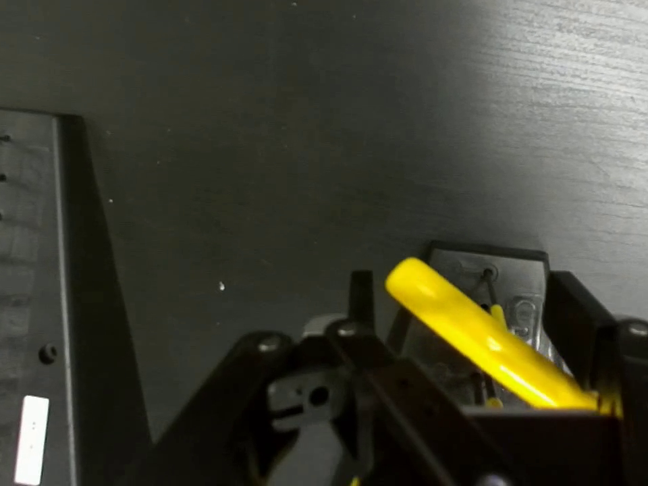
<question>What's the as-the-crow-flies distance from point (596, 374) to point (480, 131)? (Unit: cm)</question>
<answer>Around 13.4 centimetres</answer>
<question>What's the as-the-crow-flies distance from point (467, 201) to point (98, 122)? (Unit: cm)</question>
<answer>Around 19.3 centimetres</answer>
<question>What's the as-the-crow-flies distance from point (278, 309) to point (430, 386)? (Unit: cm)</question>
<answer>Around 17.6 centimetres</answer>
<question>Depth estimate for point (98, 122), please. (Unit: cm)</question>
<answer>Around 26.8 centimetres</answer>
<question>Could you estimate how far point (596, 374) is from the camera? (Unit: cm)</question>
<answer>Around 12.6 centimetres</answer>
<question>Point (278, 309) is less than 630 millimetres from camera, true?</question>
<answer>Yep</answer>
